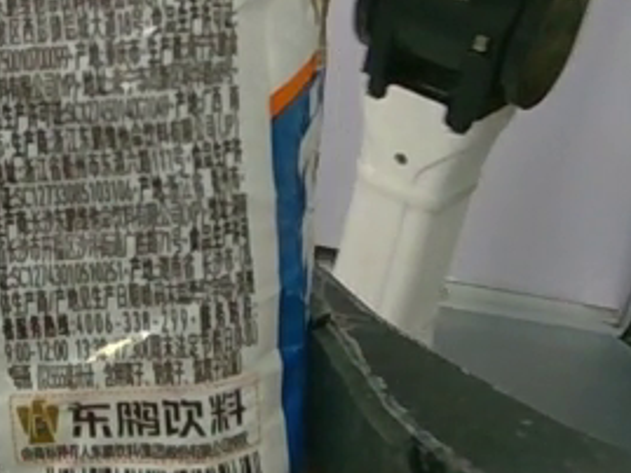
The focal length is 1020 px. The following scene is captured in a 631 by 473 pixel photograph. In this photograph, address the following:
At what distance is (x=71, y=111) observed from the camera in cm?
8.3

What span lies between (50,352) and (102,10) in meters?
0.03

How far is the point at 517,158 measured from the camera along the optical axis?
2.938ft

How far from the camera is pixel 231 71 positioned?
86mm

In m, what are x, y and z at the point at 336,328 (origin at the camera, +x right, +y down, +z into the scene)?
(0.002, 0.009, 0.107)

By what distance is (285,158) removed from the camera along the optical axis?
0.09 m

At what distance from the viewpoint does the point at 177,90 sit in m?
0.08

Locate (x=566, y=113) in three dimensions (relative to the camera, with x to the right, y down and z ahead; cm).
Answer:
(19.8, -10.2, 87.1)

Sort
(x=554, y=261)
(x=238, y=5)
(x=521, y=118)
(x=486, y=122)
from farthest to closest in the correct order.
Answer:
(x=554, y=261)
(x=521, y=118)
(x=486, y=122)
(x=238, y=5)

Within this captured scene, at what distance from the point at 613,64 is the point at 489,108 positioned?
0.39 m

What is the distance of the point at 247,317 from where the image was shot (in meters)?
0.09

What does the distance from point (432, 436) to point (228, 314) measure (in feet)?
0.07

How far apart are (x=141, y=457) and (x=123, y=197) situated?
2.4 cm

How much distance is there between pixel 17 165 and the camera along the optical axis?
84mm

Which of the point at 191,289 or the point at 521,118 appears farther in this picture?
the point at 521,118

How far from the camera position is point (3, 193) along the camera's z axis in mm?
84

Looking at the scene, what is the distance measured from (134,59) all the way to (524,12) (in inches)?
16.27

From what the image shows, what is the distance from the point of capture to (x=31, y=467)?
3.56 inches

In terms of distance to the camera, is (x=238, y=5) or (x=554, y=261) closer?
(x=238, y=5)

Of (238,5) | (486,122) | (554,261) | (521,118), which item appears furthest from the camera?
(554,261)

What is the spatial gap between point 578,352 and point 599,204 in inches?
4.92

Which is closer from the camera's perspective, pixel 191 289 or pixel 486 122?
pixel 191 289

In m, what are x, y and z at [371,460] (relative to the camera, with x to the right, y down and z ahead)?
(0.004, 0.018, 0.086)
